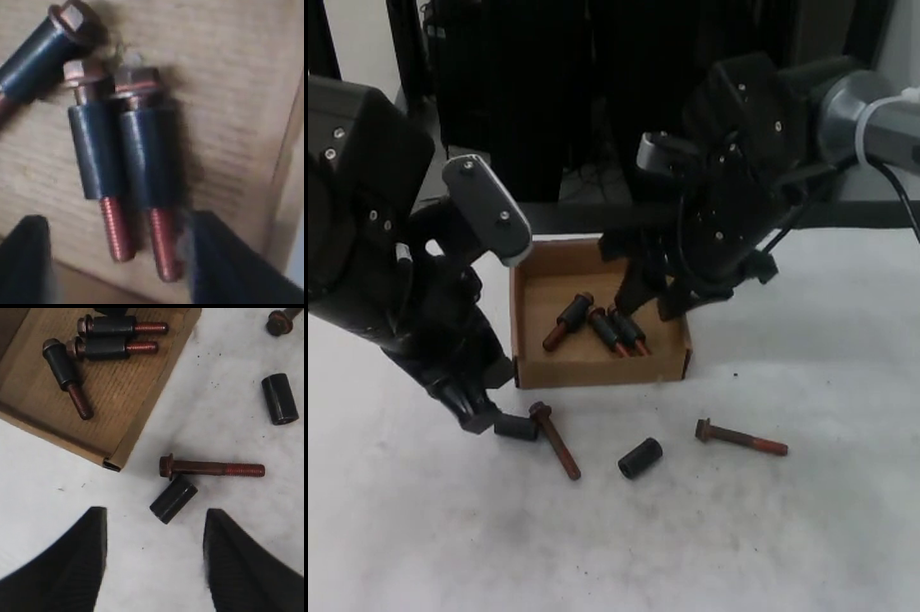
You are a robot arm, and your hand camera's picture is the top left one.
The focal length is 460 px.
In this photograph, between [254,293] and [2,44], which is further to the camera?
[2,44]

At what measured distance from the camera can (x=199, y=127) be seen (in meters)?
0.165

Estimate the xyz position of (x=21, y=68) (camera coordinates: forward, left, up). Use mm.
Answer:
(165, 48, 31)

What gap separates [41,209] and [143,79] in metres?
0.074

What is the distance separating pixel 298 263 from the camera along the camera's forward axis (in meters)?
0.161

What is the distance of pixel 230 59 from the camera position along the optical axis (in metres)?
0.158

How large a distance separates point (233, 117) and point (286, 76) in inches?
0.85

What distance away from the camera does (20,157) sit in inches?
7.49

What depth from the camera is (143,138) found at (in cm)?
15.4

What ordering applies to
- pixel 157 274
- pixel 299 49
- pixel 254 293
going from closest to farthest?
pixel 254 293, pixel 299 49, pixel 157 274

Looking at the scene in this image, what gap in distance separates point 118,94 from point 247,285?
0.087 meters

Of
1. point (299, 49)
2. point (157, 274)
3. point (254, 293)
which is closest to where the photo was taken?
point (254, 293)

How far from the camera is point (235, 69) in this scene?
0.518ft

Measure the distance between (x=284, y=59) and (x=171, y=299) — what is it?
0.310 feet

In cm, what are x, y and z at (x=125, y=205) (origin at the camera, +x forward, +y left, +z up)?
(17.4, 1.0, -2.0)

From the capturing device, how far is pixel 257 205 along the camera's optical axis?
0.530ft

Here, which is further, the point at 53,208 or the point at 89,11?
the point at 53,208

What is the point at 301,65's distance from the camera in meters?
0.151

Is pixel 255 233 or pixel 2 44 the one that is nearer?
pixel 255 233

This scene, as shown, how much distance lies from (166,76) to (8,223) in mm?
93

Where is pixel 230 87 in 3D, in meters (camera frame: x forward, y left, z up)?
(0.159, -0.027, 0.022)

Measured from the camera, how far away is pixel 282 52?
152mm

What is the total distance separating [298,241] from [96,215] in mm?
73
